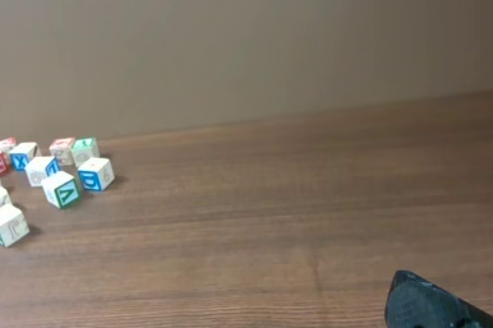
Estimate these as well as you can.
Is a finger opening of 6.5 cm too small for the green-marked cube at [59, 185]? Yes or no? -> no
what sideways direction should the green-marked cube at [59, 185] move in to be centred in the image horizontally? -> right
